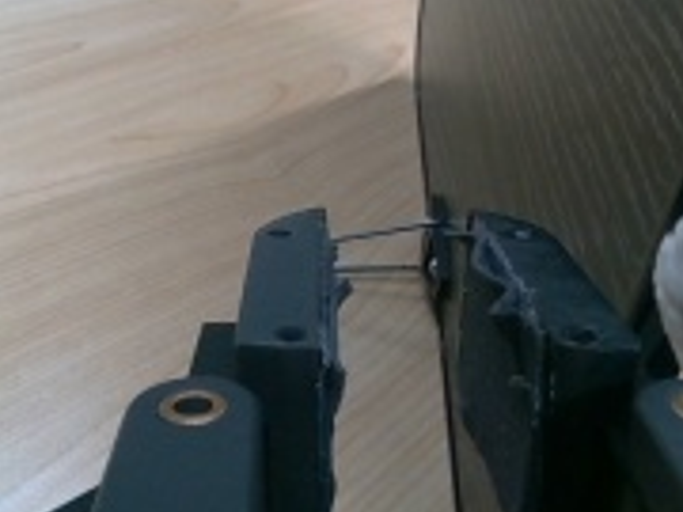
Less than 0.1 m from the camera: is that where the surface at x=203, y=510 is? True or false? True.
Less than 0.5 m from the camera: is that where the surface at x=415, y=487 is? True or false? True.
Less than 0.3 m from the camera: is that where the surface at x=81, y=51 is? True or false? False.
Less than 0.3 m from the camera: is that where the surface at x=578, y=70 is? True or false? True.
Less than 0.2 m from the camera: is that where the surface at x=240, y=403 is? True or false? True.
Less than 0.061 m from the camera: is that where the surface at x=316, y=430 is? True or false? False.
